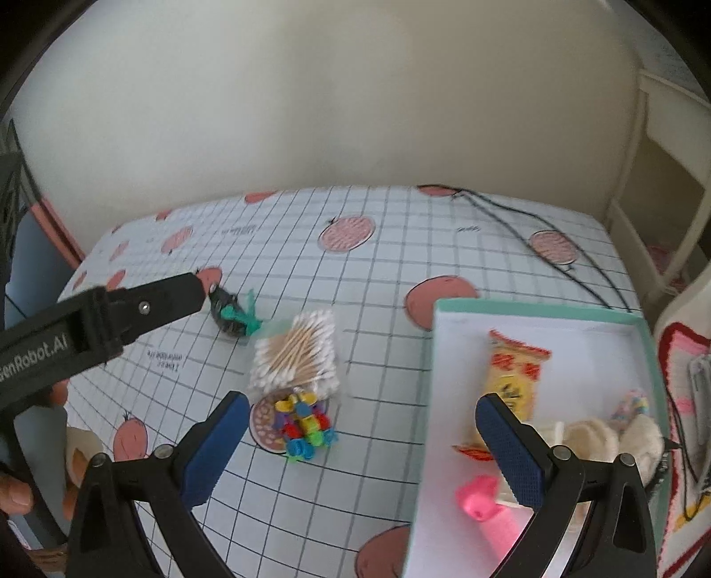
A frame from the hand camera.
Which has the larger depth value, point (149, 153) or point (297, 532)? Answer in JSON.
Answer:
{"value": "point (149, 153)"}
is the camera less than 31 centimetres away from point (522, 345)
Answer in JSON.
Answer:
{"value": true}
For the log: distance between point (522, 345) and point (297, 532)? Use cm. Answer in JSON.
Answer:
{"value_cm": 20.2}
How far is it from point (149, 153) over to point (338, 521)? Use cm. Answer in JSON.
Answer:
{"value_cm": 72.7}
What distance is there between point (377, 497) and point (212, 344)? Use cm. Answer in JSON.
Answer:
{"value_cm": 19.2}
